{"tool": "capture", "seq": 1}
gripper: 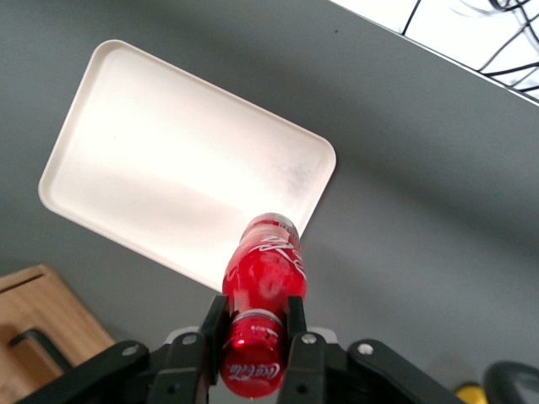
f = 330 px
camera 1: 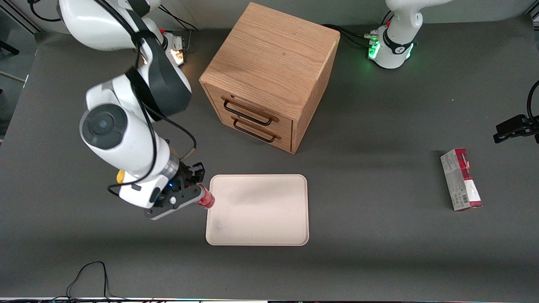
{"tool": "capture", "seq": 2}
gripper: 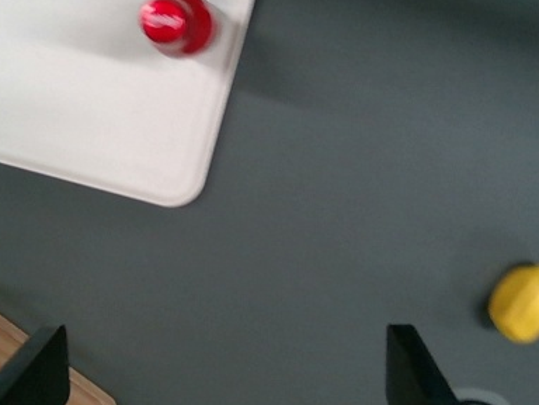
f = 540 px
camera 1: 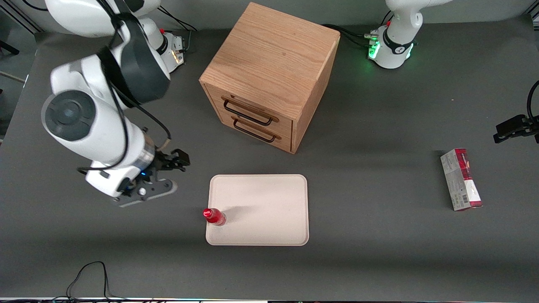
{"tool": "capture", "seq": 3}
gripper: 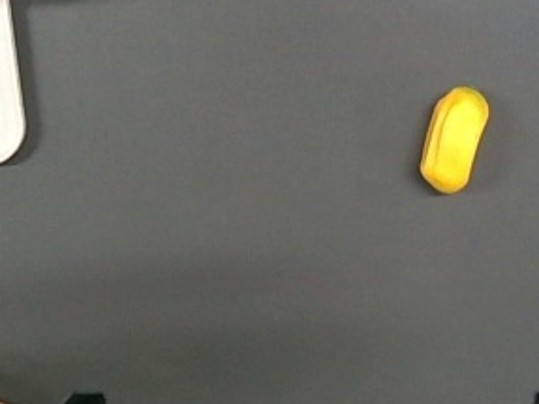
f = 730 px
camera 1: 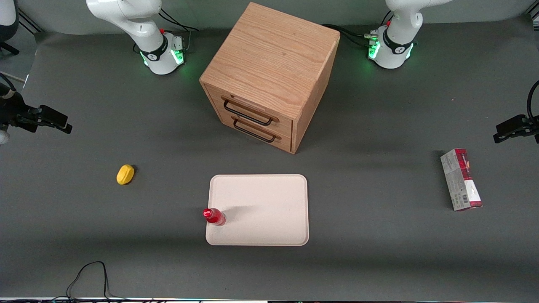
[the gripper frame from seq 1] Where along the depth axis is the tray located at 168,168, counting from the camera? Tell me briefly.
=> The camera is 0.481 m from the tray located at 168,168.
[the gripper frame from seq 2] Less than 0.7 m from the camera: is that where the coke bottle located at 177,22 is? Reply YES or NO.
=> YES
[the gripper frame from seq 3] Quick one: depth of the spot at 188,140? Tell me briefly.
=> Roughly 0.612 m.
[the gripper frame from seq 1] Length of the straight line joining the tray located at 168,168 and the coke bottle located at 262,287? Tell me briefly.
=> About 0.363 m, straight-line.
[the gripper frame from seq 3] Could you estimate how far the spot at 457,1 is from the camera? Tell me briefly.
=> Looks like 0.558 m.
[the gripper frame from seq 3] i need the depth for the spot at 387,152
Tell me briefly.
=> Approximately 0.592 m.
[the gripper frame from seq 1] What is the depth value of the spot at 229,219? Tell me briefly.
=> Around 0.484 m.
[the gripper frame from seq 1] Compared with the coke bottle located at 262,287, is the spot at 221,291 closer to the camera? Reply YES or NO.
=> NO
